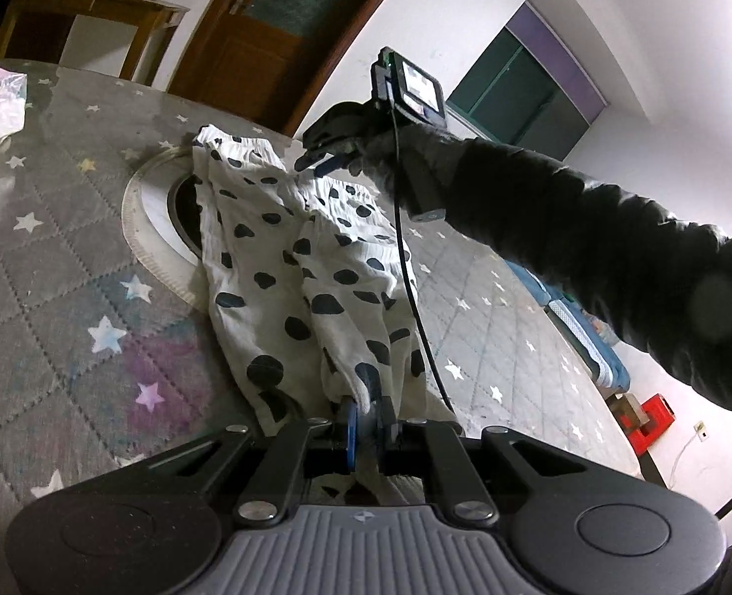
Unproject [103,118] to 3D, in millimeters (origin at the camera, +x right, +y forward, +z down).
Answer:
(-317, 326, -222)

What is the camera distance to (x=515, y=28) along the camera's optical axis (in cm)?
247.0

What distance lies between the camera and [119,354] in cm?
16.7

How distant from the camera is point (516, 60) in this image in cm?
271.8

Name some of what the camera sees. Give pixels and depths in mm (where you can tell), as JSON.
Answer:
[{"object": "polka-dot garment", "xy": [284, 274], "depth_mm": 293}, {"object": "round pale ring", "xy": [140, 224]}]

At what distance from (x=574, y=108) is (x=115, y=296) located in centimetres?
431.5

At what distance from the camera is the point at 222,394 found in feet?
0.630

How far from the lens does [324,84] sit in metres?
1.989

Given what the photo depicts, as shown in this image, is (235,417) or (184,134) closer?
(235,417)

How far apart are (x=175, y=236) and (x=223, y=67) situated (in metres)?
2.246

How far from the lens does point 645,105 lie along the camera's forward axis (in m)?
2.463

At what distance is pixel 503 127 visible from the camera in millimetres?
3218

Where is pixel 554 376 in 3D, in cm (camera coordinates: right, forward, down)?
(29.2, 51.1, 12.0)

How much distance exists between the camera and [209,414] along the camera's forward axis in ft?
0.582

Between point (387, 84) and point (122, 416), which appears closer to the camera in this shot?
point (122, 416)

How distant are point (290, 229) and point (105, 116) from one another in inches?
11.51

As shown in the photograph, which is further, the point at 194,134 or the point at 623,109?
the point at 623,109

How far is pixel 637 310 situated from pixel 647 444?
288.1 cm
